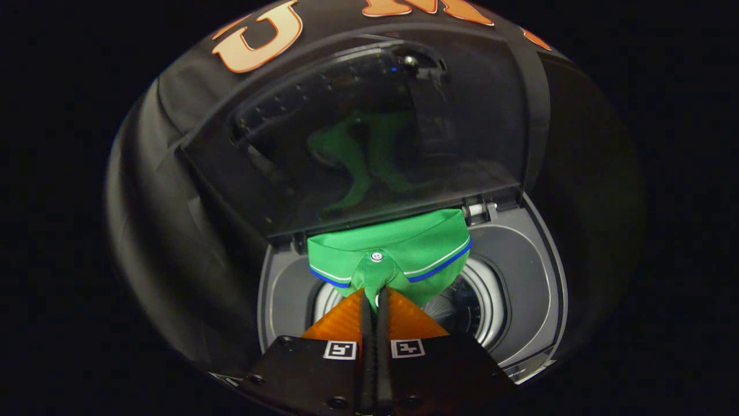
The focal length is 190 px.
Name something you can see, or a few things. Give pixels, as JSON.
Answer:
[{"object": "washing machine", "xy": [531, 277]}]

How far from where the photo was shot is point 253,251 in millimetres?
671

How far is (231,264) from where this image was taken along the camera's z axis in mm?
468

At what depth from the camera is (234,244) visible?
558 mm
